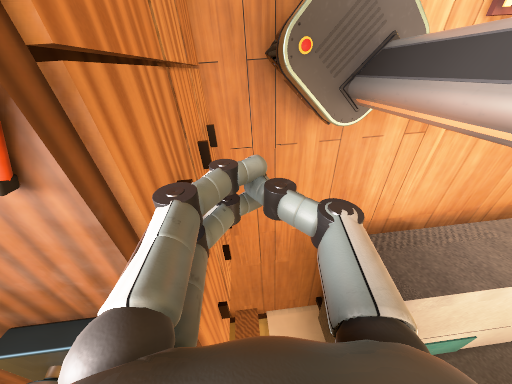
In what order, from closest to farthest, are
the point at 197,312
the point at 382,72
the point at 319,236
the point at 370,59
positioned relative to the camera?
the point at 197,312 → the point at 319,236 → the point at 382,72 → the point at 370,59

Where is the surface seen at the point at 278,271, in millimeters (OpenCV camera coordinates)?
(212, 750, 1745)

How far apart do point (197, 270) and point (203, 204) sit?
0.027 meters

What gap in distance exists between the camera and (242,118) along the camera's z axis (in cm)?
97.0

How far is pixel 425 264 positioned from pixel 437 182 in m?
0.635

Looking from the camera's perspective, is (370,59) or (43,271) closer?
(43,271)

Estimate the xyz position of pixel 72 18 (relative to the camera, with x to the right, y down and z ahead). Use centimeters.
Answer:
(-17.6, -16.7, 17.8)

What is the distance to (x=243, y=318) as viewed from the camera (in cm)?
200.7

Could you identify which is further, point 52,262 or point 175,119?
point 175,119

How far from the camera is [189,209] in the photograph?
0.070 m

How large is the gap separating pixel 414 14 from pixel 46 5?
93.3 cm

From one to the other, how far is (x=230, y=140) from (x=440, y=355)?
7.680 ft

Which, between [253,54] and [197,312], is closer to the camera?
[197,312]

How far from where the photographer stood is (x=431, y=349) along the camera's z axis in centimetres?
141.4

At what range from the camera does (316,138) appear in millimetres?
1068

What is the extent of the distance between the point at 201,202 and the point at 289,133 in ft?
3.393

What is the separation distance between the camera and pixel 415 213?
1489 millimetres

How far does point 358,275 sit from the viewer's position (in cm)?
5.6

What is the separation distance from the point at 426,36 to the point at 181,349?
80.8 cm

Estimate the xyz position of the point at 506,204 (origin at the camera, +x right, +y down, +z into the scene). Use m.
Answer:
(2.077, 0.104, 1.533)

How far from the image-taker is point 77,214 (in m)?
0.204

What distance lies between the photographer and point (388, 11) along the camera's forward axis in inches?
23.50

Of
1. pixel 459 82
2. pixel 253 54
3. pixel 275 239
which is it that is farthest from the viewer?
pixel 275 239
